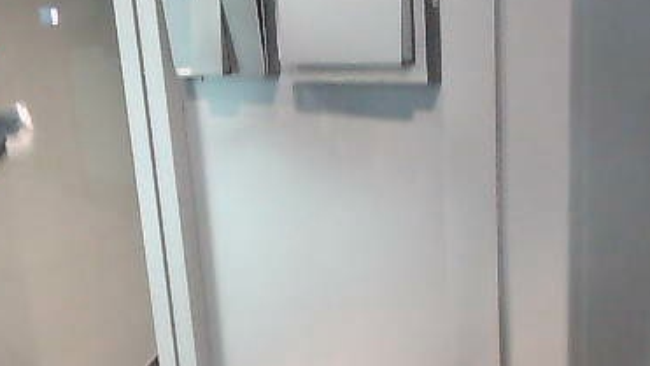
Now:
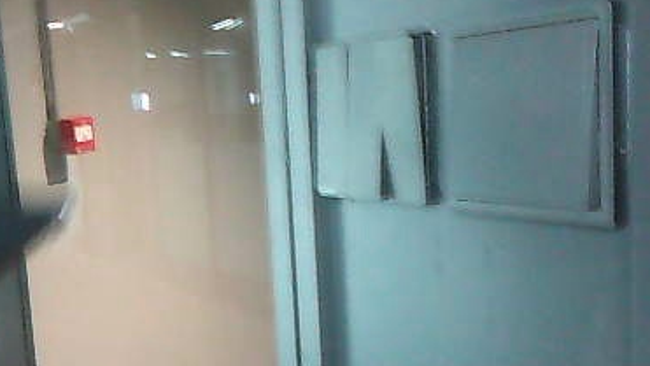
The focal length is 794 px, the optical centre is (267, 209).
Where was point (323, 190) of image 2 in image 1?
[175, 71]
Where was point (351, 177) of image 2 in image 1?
[197, 54]
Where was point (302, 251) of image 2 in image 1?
[159, 138]
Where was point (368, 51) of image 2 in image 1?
out of view
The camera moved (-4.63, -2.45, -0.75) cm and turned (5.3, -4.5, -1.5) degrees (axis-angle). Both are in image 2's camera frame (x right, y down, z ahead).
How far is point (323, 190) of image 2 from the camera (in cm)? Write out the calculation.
In image 1: (175, 71)
Lens distortion: small
With the camera's turn undone = (175, 71) rotated by (-5.3, 4.5, 1.5) degrees = (241, 145)
Shift in x = 241 − 323 = -82 px
Pixels from centre = 241 − 267 = -26 px
Depth = (focal length × move right − pixels from centre × move ahead) ÷ shift = (794 × (-4.63) − (-26) × (-0.75)) ÷ (-82) = (-3676.22 − 19.5) ÷ (-82) = -3695.72 ÷ (-82) = 45.1 cm
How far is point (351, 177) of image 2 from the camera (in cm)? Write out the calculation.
In image 1: (197, 54)
Lens distortion: small
With the camera's turn undone = (197, 54) rotated by (-5.3, 4.5, 1.5) degrees = (263, 129)
Shift in x = 263 − 351 = -88 px
Pixels from centre = 263 − 267 = -4 px
Depth = (focal length × move right − pixels from centre × move ahead) ÷ shift = (794 × (-4.63) − (-4) × (-0.75)) ÷ (-88) = (-3676.22 − 3) ÷ (-88) = -3679.22 ÷ (-88) = 41.8 cm
